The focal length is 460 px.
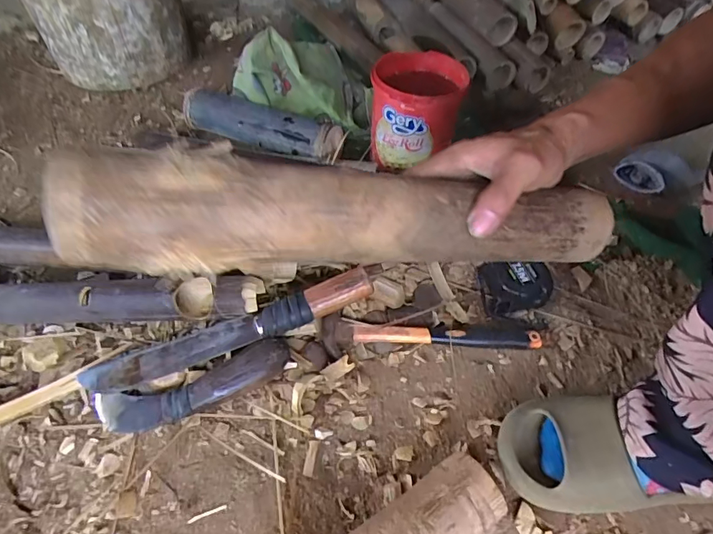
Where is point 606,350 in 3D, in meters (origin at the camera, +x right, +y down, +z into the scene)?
(0.307, 0.103, 0.568)

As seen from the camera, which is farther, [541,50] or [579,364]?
[541,50]

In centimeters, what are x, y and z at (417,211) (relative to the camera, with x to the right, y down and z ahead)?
(4.1, -3.7, 31.1)

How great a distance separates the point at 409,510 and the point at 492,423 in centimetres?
13.8

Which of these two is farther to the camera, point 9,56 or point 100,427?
point 9,56

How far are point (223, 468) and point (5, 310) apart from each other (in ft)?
1.090

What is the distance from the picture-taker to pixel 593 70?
101.2 cm

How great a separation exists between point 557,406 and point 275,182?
393 mm

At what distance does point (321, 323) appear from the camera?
0.560m

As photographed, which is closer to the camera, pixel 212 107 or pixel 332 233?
pixel 332 233

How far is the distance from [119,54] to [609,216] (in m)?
0.841

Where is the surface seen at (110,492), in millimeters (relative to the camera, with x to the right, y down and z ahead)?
(-247, 227, 463)

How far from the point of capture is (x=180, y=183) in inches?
10.01

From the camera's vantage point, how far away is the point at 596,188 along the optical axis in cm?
74.0

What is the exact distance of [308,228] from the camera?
0.929ft

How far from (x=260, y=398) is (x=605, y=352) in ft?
1.375

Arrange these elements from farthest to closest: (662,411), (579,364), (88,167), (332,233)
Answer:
(579,364) > (662,411) > (332,233) > (88,167)

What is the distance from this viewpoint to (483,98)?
2.982ft

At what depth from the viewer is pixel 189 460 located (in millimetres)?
486

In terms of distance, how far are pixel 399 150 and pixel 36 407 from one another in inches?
22.66

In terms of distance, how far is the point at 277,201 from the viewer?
274mm

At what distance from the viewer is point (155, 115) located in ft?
2.762

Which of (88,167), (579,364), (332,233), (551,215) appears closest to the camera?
(88,167)
